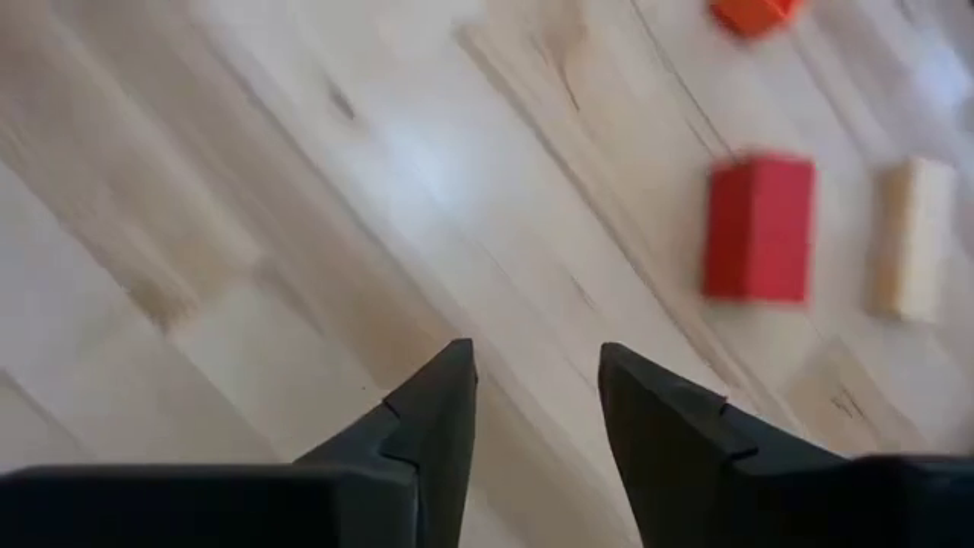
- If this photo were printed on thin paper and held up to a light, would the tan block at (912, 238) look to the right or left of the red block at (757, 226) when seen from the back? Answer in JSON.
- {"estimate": "left"}
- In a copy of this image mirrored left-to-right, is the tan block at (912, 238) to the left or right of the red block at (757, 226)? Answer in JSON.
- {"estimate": "left"}
